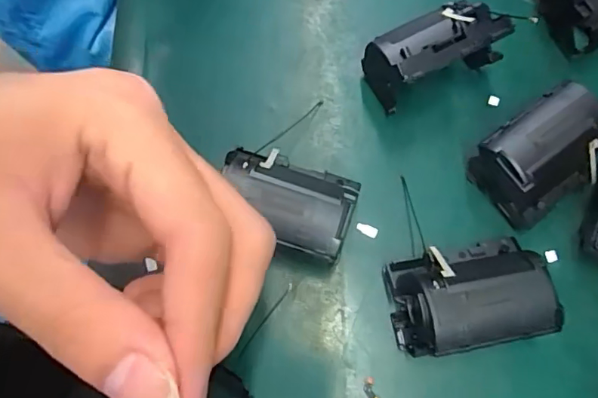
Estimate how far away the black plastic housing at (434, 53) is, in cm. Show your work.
Opposite edges: (368, 85), (509, 15)
True span ≈ 8.8 cm
Span in the image = √((509 − 368)² + (85 − 15)²) = 157 px
Focal length ≈ 500 px
Distance from the camera = focal length × true span / span in the image = 500 × 8.8 / 157 = 28.0 cm
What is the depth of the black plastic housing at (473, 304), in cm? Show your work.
Opposite edges: (390, 313), (552, 281)
True span ≈ 8.0 cm
Span in the image = √((552 − 390)² + (313 − 281)²) = 165 px
Distance from the camera = focal length × true span / span in the image = 500 × 8.0 / 165 = 24.2 cm
